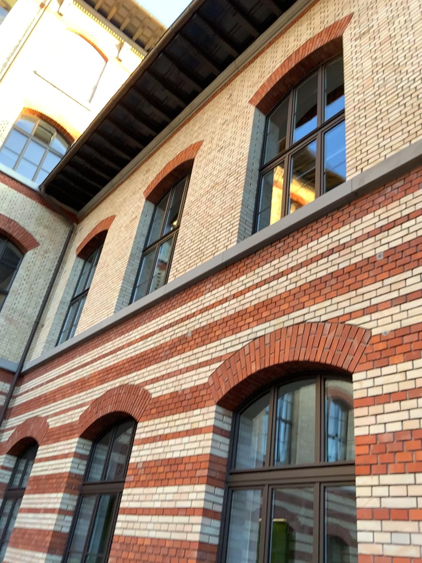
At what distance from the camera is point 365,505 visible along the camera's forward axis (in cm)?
321

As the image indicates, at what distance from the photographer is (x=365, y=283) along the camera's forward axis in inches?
161

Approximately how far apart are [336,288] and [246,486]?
207cm

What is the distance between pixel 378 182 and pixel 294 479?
284 cm

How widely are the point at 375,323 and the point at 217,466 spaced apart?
2.14 metres

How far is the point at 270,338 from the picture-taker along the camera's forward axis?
4.84m

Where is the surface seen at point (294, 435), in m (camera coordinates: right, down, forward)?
(0.78, 1.48, 4.32)

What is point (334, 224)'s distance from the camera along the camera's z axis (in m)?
4.78

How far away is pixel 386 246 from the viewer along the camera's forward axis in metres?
4.05

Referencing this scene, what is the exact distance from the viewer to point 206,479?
4668mm

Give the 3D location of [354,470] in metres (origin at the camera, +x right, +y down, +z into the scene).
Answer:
(1.05, 1.42, 3.41)

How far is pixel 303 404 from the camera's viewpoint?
4.36 m

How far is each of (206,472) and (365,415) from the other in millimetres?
1907

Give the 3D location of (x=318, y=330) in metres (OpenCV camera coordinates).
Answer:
(1.01, 0.50, 4.34)

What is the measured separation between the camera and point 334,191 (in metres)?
4.85

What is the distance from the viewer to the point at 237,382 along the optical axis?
4848 mm
